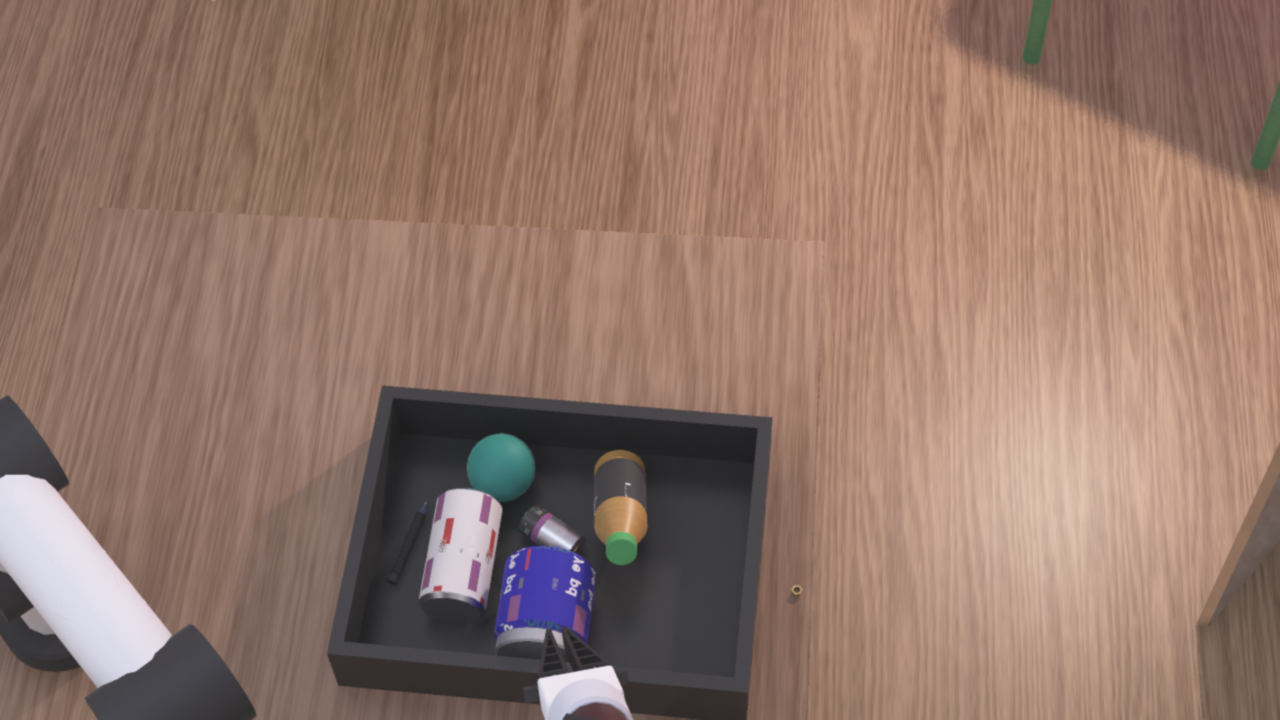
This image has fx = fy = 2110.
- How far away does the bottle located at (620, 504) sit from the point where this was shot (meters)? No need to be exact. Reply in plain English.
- The depth is 2.1 m.
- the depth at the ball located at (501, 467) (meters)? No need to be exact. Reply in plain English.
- 2.1 m from the camera.
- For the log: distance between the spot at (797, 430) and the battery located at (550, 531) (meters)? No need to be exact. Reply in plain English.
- Approximately 0.3 m.
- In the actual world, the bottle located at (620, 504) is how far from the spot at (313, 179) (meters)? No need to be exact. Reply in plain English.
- Around 1.3 m, point to point.
